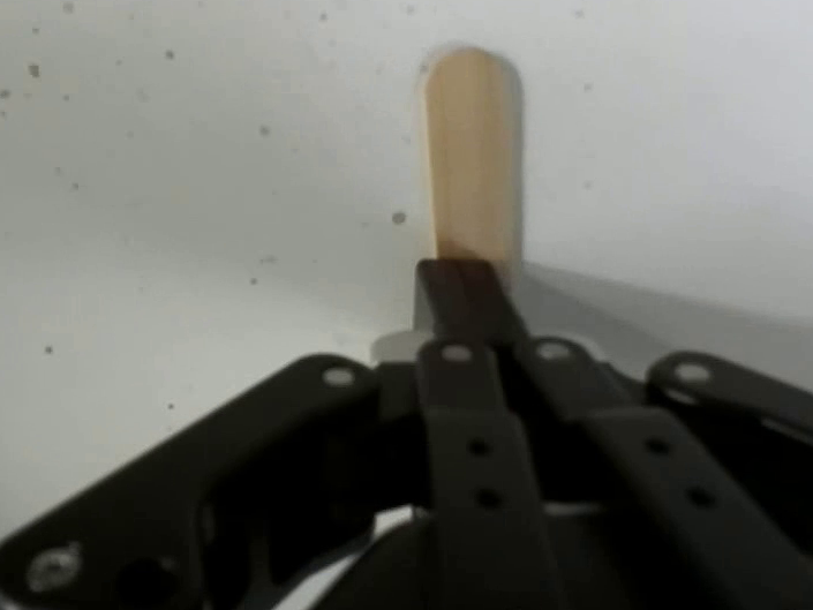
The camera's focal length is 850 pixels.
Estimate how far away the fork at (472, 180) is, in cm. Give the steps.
Real size ≈ 4.1 cm
Opposite edges: (472, 47), (472, 258)
Size in the image = 258 - 47 = 211 px
Depth = focal length × real size / size in the image = 850 × 4.1 / 211 = 16.5 cm
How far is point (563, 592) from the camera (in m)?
0.075
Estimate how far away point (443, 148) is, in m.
0.157
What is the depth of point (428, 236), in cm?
16.6
